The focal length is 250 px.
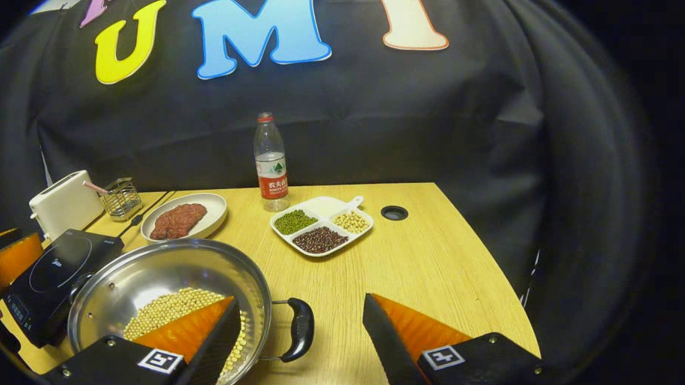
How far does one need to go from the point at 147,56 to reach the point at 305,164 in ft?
1.963

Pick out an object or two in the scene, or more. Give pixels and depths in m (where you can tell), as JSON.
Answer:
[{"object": "divided dish", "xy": [323, 224], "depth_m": 0.424}, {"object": "bench", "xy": [454, 265], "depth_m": 0.331}, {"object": "bottle", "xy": [270, 164], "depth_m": 0.449}, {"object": "pot", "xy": [169, 294], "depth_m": 0.238}, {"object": "induction cooktop", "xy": [57, 276]}]

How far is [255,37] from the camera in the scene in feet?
1.442

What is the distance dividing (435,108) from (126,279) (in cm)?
70.1

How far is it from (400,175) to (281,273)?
1.305 ft

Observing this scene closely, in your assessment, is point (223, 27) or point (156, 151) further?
point (156, 151)

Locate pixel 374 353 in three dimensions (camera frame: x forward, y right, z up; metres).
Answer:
(0.204, 0.045, -0.195)

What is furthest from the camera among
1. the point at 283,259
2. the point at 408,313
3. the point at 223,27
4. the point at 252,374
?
the point at 223,27

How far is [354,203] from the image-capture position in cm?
47.9

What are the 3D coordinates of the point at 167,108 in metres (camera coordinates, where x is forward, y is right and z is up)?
(0.483, -0.459, 0.272)

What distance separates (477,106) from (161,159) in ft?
2.822

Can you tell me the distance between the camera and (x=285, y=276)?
319 millimetres

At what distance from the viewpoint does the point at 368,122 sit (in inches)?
20.89

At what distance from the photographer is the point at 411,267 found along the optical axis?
334 mm

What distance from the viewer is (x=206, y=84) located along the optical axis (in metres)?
0.474

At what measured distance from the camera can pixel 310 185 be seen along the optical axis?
59.9cm

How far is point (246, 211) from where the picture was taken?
1.612ft

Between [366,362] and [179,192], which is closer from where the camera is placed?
[366,362]
